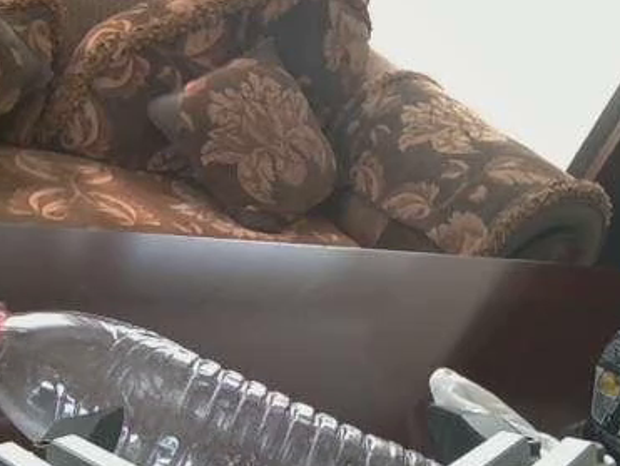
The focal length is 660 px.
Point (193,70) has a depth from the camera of 1.38 meters.
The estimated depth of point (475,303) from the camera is 0.54 meters.
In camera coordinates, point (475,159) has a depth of 1.35 meters.
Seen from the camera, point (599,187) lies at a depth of 1.31 meters.
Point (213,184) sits 1.33 meters from the camera.
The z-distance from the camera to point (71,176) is 1.23 meters.
